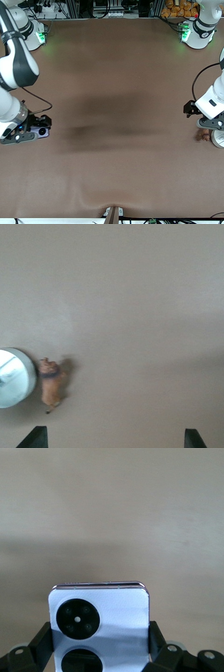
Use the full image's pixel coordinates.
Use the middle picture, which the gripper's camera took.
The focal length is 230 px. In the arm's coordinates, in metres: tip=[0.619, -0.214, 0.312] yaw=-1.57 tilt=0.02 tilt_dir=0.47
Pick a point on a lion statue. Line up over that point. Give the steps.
Lion statue: at (51, 385)
Going straight down, the gripper lands at: (127, 373)
Gap right in the image ≈ -0.139 m
Gap up in the image ≈ -0.011 m
Image right, in the arm's axes = (cos(yaw), sin(yaw)) = (cos(-1.57), sin(-1.57)) = (0.001, -1.000)
Image up, in the arm's axes = (-sin(yaw), cos(yaw)) = (1.000, 0.001)
Move = gap right · image right + gap up · image up = -0.139 · (0.001, -1.000) + (-0.011) · (1.000, 0.001) = (-0.011, 0.139) m
Target = tip + move = (0.619, -0.214) + (-0.011, 0.139) = (0.608, -0.075) m
Distance to move = √((-0.011)² + 0.139²) = 0.139 m
Already lined up (within 0.02 m)? 0.139 ≥ 0.02, so no
